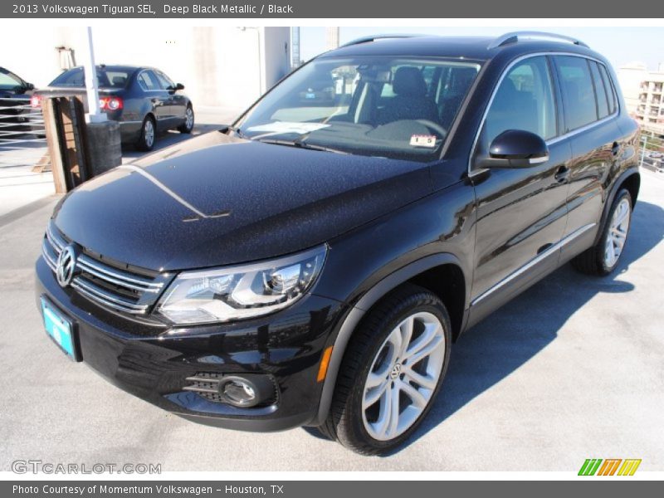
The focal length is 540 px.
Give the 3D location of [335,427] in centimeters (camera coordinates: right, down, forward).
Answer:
(2, 74, 225)

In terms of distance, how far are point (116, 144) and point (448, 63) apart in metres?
5.64

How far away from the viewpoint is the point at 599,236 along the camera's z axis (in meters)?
4.23

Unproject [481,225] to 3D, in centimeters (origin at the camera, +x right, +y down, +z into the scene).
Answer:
(74, -12, 269)

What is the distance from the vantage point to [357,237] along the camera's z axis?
6.89 feet

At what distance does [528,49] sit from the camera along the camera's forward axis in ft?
10.5

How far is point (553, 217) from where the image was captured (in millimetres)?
3342

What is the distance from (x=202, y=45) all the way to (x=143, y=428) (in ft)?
73.7

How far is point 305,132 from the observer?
315 centimetres

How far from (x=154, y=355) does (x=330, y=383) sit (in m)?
0.67

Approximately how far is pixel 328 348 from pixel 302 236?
43 centimetres

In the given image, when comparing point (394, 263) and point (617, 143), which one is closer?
point (394, 263)

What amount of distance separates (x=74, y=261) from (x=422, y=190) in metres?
1.52

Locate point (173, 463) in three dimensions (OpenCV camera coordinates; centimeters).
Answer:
(-71, 96, 244)

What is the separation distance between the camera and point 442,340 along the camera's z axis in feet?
8.61

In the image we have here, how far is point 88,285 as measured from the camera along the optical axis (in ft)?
7.25

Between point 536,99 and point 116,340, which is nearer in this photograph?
point 116,340

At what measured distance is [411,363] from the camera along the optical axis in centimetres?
250

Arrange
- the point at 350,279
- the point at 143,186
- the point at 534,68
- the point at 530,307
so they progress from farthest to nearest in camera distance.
1. the point at 530,307
2. the point at 534,68
3. the point at 143,186
4. the point at 350,279

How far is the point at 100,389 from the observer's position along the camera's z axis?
116 inches

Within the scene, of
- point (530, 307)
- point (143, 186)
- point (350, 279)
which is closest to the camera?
point (350, 279)

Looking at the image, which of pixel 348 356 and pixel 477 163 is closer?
pixel 348 356

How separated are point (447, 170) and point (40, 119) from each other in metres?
12.9
